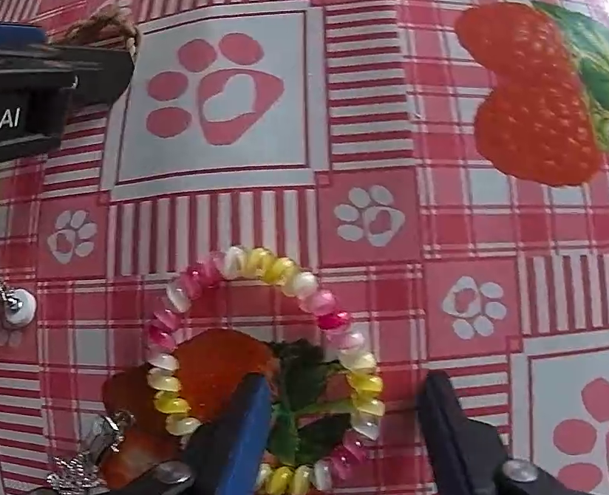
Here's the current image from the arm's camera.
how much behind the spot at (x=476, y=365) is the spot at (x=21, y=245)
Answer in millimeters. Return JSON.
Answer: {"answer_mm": 20}
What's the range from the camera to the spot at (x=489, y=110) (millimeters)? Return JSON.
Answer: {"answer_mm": 135}
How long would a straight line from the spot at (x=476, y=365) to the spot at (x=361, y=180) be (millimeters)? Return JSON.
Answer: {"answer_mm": 64}
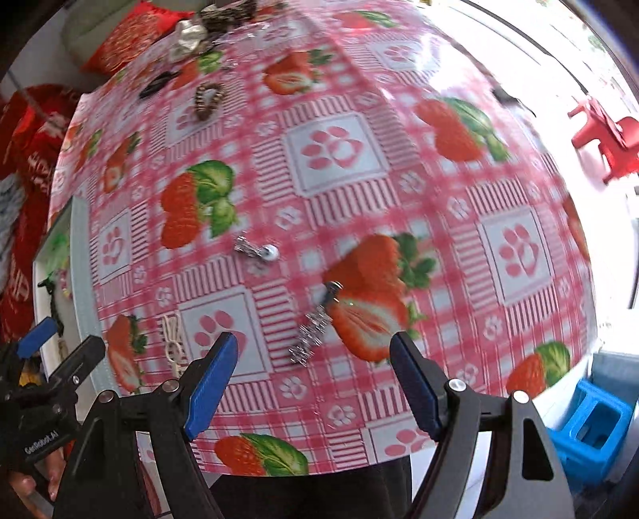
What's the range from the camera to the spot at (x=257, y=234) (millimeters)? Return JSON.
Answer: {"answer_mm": 181}
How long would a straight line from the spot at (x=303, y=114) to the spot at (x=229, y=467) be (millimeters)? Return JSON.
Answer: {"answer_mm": 328}
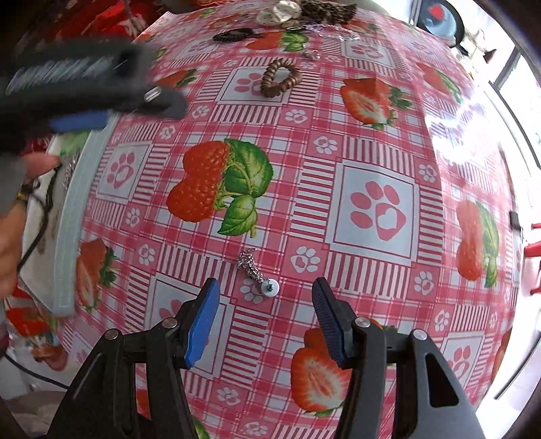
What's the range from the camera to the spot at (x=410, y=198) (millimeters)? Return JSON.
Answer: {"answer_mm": 137}
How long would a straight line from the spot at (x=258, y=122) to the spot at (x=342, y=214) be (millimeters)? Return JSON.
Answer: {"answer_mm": 109}
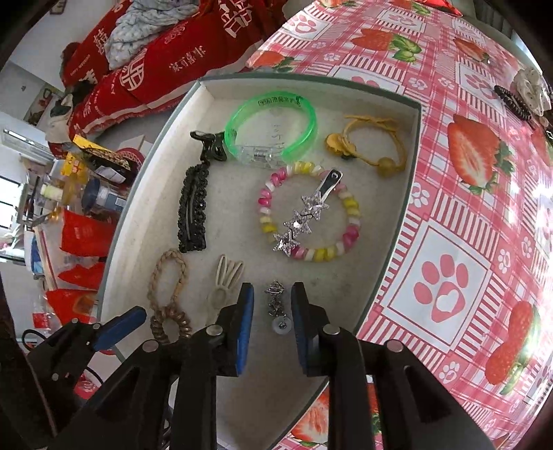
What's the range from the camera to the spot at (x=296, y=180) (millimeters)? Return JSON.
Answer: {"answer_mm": 147}
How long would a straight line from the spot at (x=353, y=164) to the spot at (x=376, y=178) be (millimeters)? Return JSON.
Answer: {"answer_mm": 19}
